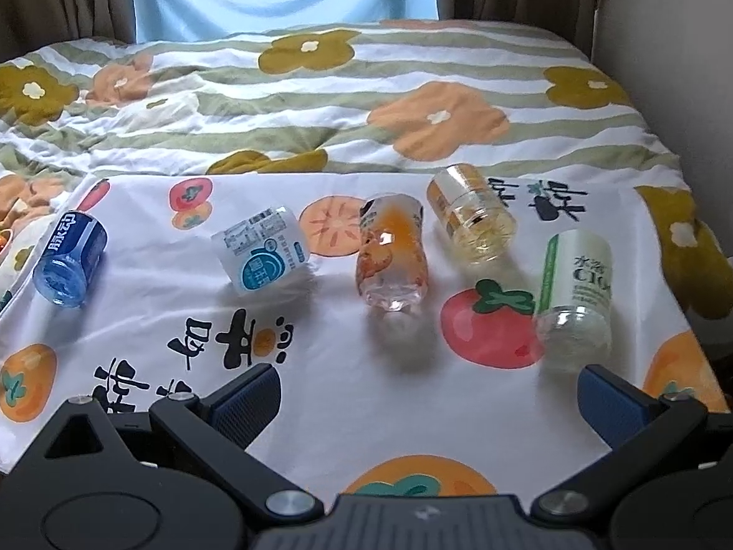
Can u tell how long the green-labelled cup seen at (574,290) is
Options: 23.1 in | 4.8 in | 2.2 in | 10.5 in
4.8 in
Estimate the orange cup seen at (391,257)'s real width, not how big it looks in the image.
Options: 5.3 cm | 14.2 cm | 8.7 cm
5.3 cm
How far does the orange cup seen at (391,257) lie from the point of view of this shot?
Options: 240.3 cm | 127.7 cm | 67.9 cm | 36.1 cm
36.1 cm
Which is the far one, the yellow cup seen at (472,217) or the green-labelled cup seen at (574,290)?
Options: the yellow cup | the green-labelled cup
the yellow cup
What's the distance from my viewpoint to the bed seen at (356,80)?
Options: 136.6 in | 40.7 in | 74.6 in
40.7 in
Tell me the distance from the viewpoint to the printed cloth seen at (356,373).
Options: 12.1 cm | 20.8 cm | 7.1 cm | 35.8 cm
35.8 cm
